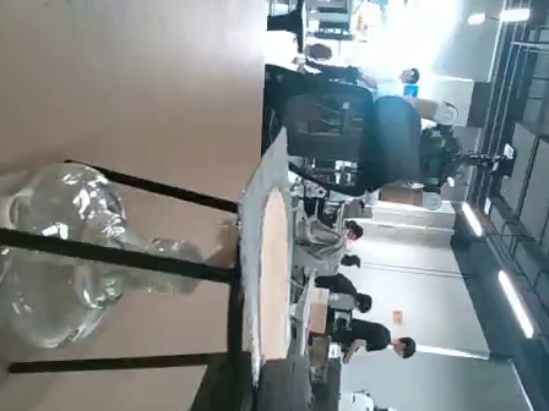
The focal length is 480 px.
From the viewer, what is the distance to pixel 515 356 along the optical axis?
5127mm

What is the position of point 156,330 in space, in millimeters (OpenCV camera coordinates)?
(-105, 112, 421)

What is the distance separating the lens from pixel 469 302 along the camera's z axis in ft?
18.824

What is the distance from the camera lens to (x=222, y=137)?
0.574 m

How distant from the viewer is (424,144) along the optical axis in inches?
79.91

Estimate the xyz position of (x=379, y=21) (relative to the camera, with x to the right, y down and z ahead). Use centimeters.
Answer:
(122.1, -214.1, 557.5)

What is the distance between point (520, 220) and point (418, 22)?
2637 millimetres

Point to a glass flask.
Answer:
(33, 255)

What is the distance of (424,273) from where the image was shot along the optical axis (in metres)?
6.026

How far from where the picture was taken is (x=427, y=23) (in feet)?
18.255

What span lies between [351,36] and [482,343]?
12.530 feet

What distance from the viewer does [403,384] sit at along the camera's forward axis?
491.7 cm

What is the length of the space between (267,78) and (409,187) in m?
0.902

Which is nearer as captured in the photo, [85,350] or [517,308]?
[85,350]

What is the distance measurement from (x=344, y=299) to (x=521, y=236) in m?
3.565

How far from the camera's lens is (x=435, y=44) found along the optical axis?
18.362ft

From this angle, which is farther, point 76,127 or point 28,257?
point 76,127

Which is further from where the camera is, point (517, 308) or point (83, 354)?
point (517, 308)
